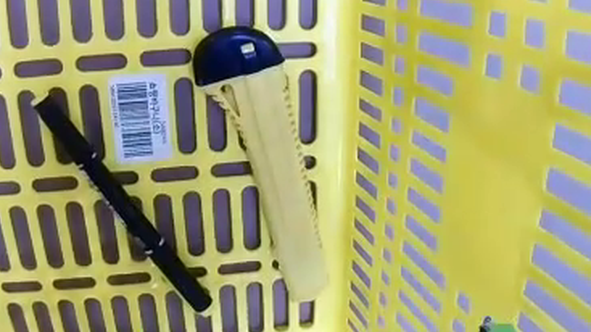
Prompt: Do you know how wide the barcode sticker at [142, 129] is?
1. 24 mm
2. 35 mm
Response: 1

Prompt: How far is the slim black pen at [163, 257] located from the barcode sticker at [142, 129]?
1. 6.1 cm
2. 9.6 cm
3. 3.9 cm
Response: 1

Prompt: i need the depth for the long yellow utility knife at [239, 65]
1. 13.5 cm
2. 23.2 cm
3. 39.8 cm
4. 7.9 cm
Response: 2

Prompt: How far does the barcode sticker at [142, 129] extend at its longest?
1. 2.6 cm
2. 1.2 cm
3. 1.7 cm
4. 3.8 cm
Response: 4

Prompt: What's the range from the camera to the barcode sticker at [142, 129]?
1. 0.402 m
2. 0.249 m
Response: 2

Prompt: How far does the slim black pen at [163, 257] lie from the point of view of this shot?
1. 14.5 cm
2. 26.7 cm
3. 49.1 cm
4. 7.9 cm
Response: 2

